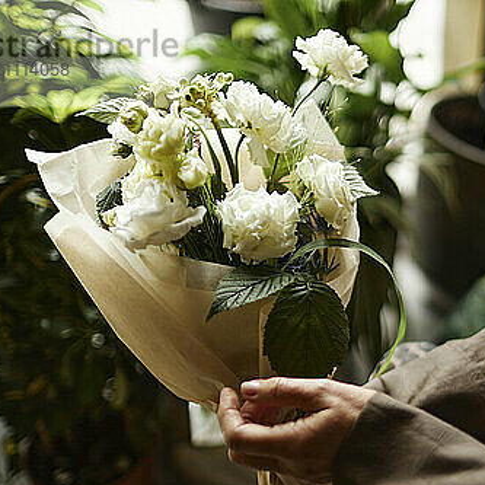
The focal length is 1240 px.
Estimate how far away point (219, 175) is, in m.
1.02
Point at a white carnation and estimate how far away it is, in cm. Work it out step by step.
Location: (152, 214)
Opposite edges: (104, 219), (204, 210)
Size in the image = √((204 − 104)² + (219 − 210)²) = 100 px
Actual size ≈ 7.5 cm
Distance from the camera = focal length × actual size ÷ size in the image = 1240 × 7.5 ÷ 100 = 93.0 cm
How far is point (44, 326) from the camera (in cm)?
134.1
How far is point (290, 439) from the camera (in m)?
0.96
